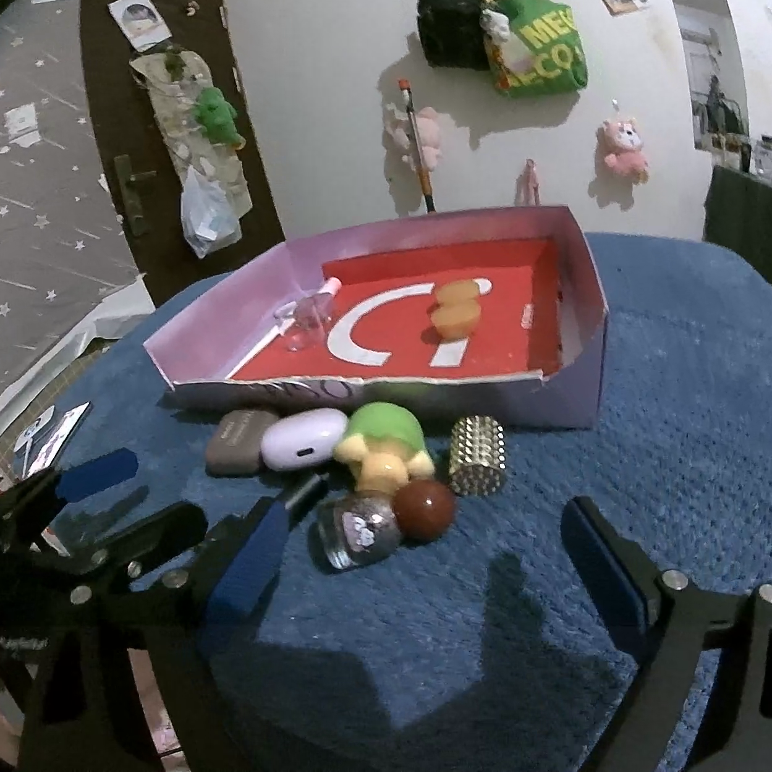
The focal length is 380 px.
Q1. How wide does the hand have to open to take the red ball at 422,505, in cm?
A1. 2.5 cm

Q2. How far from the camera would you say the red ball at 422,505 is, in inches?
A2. 5.8 in

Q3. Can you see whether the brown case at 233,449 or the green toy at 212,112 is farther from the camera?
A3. The green toy

